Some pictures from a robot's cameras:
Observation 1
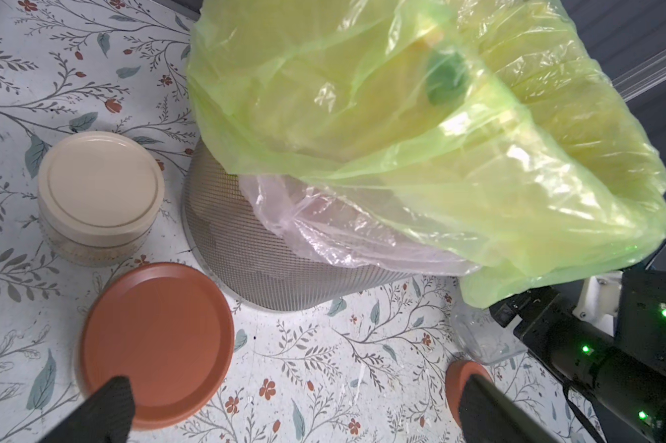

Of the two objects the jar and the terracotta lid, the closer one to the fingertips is the terracotta lid.
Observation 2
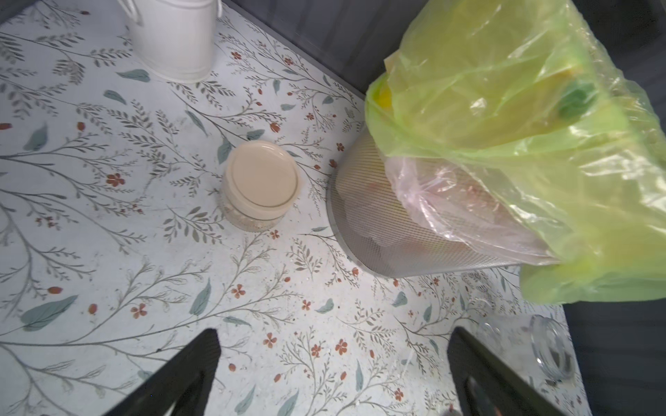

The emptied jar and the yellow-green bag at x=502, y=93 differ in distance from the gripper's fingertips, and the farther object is the emptied jar.
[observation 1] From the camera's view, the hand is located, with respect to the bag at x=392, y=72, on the left.
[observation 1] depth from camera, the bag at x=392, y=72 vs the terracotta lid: closer
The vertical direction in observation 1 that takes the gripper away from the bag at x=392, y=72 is down.
